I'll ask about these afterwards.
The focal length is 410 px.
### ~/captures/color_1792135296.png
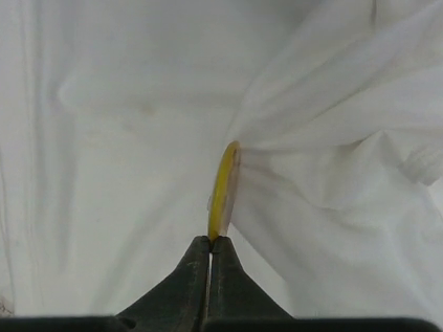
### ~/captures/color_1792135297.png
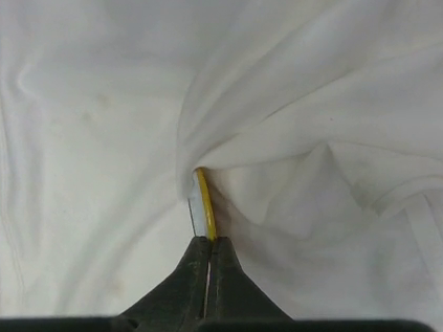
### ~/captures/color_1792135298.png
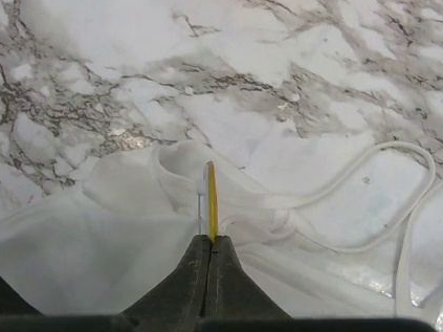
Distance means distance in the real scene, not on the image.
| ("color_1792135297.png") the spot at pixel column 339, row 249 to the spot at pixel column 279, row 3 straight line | 94 millimeters |
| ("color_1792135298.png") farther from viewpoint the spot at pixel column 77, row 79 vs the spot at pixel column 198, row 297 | the spot at pixel column 77, row 79 |
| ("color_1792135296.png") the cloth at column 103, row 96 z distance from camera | 203 millimeters |
